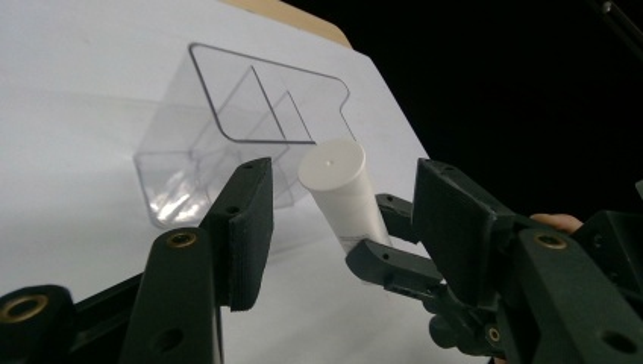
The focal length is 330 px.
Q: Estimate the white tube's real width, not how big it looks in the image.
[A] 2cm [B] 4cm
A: [A] 2cm
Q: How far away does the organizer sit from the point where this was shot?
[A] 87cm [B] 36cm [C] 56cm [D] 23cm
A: [D] 23cm
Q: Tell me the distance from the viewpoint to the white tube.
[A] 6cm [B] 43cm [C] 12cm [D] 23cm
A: [C] 12cm
